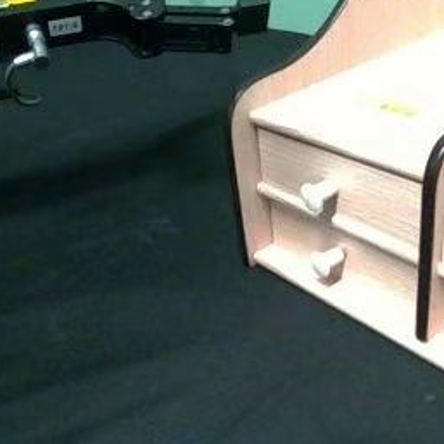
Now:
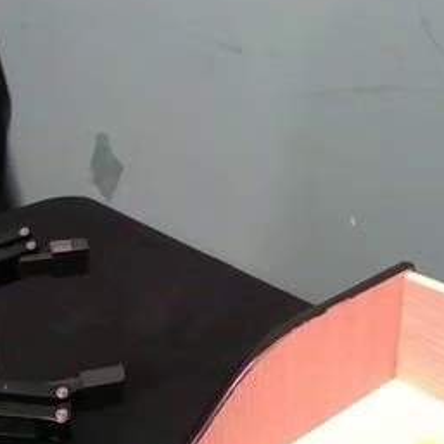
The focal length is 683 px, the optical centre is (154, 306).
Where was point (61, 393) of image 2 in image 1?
[225, 11]
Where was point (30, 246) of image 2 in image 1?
out of view
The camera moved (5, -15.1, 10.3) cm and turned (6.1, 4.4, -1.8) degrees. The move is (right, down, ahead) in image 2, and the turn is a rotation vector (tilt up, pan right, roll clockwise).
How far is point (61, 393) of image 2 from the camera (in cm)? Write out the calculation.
Same point in image 1: (225, 11)
Lens distortion: small
With the camera's turn undone = (225, 11) rotated by (-6.1, -4.4, 1.8) degrees = (178, 97)
Disparity in y = 97 - 393 = -296 px
Pixels from centre = 97 - 306 = -209 px
Depth = (focal length * move down - pixels from centre * move ahead) / disparity = (683 * (-15.1) - (-209) * 10.3) / (-296) = (-10313.3 - (-2152.7)) / (-296) = -8160.6 / (-296) = 27.6 cm
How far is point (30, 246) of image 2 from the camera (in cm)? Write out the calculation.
Same point in image 1: out of view, so can't triangulate
Depth: about 32.2 cm
